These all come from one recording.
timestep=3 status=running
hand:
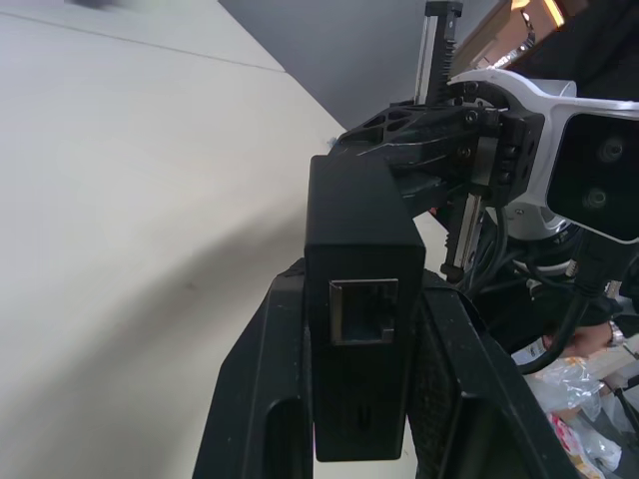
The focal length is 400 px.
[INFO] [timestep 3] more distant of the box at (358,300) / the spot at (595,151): The spot at (595,151).
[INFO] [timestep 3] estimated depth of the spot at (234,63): 50.1 centimetres.
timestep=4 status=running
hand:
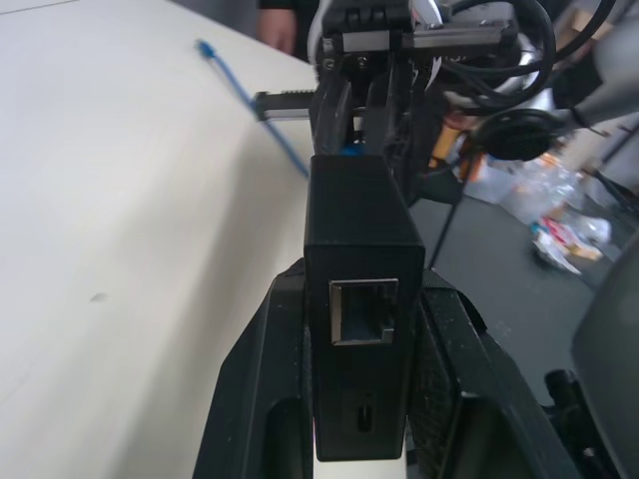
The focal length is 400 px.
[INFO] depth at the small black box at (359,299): 7.1 centimetres.
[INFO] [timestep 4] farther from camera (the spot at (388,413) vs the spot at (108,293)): The spot at (108,293).
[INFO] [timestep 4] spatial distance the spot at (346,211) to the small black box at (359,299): 1.8 centimetres.
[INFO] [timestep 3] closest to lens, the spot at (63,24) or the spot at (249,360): The spot at (249,360).
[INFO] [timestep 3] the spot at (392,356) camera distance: 7.4 centimetres.
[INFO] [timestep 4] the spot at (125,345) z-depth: 18.0 centimetres.
